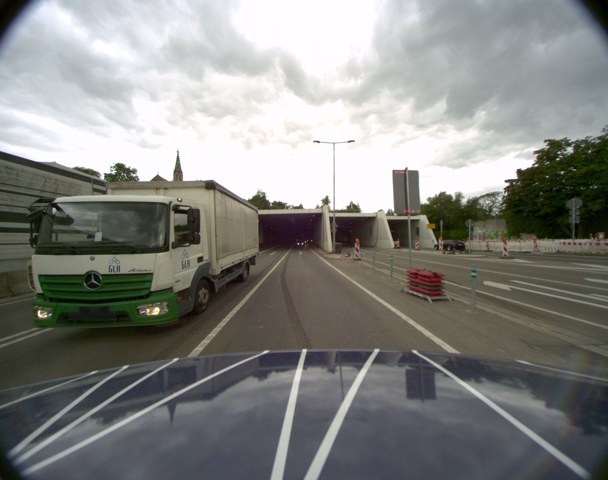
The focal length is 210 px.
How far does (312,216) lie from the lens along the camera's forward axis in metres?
35.7

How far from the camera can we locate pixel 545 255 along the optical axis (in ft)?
60.8

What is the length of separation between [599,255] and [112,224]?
28.8m

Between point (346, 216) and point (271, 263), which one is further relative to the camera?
point (346, 216)

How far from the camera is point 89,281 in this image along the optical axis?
136 inches

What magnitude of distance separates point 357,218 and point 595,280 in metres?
32.5

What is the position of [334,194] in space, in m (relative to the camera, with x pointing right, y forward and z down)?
(3.09, 21.43, -4.52)

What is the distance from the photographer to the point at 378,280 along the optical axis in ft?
28.2

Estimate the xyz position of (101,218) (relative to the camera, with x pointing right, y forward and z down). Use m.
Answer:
(-3.67, 3.90, -0.38)

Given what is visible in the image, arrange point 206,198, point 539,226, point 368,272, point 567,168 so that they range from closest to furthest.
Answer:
point 206,198 → point 368,272 → point 567,168 → point 539,226

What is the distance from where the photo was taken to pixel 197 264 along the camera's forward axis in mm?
4535

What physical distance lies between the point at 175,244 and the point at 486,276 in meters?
11.1

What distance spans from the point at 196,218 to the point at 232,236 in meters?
1.80

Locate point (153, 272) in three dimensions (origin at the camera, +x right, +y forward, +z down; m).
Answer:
(-2.44, 3.48, 0.52)

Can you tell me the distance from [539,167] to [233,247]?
30943mm

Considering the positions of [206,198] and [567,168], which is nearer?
[206,198]

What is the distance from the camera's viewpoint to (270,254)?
81.6 ft

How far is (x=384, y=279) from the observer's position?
878 cm

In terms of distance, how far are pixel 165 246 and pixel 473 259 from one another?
61.7 feet

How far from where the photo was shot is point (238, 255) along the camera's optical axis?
707 cm

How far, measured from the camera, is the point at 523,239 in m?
26.1

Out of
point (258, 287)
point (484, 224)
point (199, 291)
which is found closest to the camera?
point (199, 291)

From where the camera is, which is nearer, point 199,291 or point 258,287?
point 199,291
